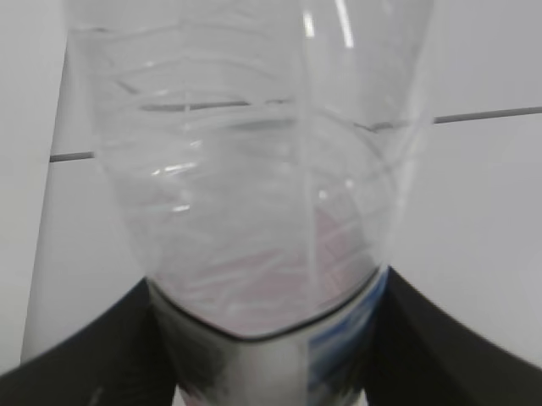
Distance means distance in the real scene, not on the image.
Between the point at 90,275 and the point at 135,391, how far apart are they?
343 millimetres

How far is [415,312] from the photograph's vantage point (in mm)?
83

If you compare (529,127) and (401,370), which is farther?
(529,127)

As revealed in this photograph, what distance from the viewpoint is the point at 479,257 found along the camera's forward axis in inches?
13.13

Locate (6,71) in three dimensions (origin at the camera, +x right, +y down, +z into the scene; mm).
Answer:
(-242, -106, 380)

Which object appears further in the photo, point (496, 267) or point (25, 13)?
point (25, 13)

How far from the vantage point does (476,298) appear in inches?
12.65

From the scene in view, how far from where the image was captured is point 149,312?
3.33 inches

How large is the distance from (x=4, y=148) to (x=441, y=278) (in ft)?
1.256

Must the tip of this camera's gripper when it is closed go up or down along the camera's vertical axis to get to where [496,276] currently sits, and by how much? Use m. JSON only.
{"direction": "down", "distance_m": 0.044}

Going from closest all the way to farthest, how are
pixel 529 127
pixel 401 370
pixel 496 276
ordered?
1. pixel 401 370
2. pixel 496 276
3. pixel 529 127

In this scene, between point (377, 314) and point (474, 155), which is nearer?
point (377, 314)

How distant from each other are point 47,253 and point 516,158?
0.433 metres

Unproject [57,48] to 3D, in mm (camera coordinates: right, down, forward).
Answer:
(-250, -162, 486)

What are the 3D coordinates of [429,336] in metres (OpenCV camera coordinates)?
(0.028, 0.027, 0.075)

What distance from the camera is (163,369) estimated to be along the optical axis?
91 millimetres

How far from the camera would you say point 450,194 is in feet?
1.166

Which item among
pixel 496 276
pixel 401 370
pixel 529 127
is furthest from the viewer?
pixel 529 127

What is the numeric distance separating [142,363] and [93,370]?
0.014 m

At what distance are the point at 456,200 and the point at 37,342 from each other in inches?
14.84

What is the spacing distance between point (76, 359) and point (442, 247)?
12.61 inches

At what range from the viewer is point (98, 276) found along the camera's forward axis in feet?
1.248

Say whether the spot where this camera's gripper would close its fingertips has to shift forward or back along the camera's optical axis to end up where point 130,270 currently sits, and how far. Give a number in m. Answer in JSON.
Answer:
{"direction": "forward", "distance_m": 0.260}

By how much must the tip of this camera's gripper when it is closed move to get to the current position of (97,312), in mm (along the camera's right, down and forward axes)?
(-152, 84, 246)

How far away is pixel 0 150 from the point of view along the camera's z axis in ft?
1.176

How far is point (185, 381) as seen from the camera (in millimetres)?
84

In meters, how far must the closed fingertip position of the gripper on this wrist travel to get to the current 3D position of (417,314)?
0.049
